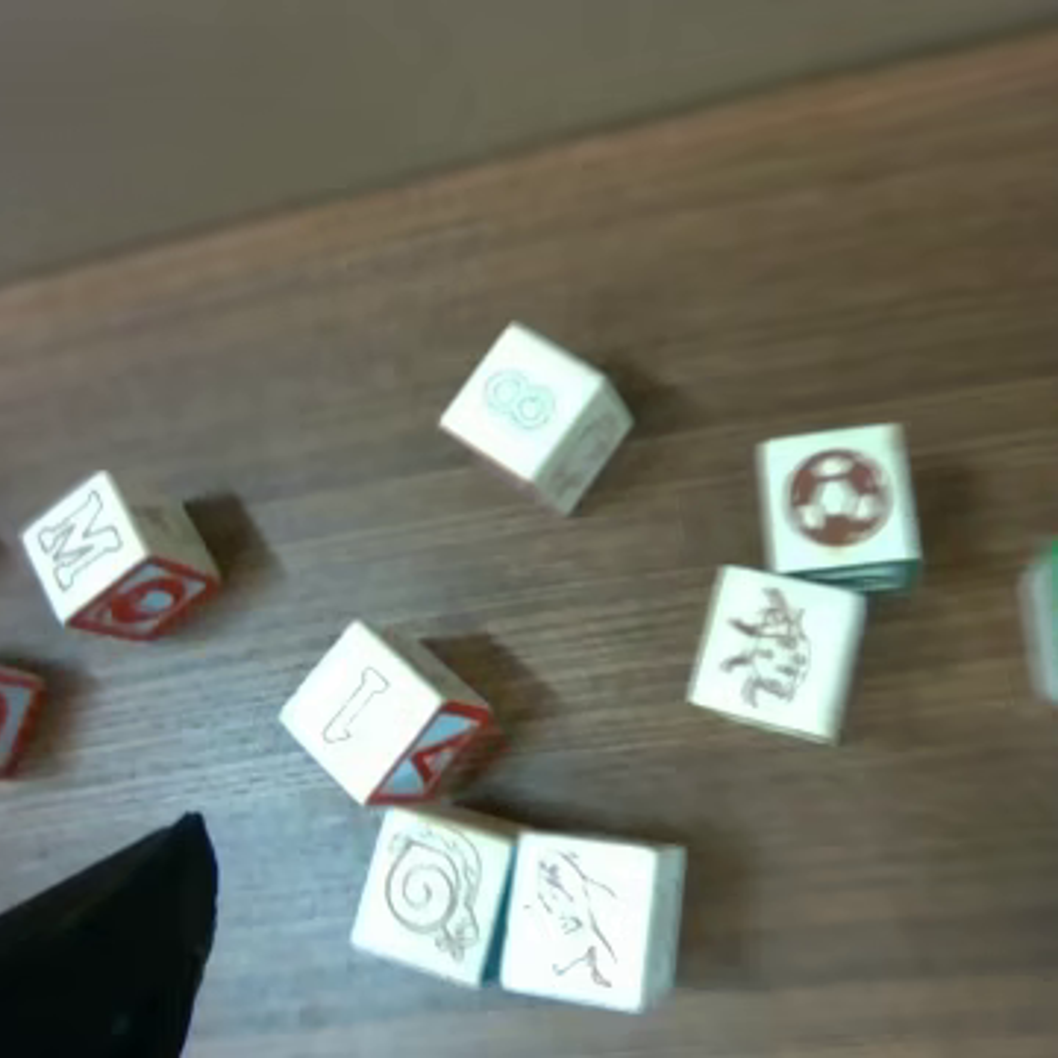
Q: With x increasing toward the image's left edge, which of the small pale cube seen at (783, 630) or the pale wooden cube seen at (536, 412) has the larger x?
A. the pale wooden cube B. the small pale cube
A: A
Q: Asked which side of the small pale cube seen at (783, 630) the pale wooden cube seen at (536, 412) is on, which answer would be a lie, left or right?
A. left B. right
A: B
Q: If pixels are streamed from the bottom row upward, does the small pale cube seen at (783, 630) arrive before the pale wooden cube seen at (536, 412)?
A. no B. yes
A: B
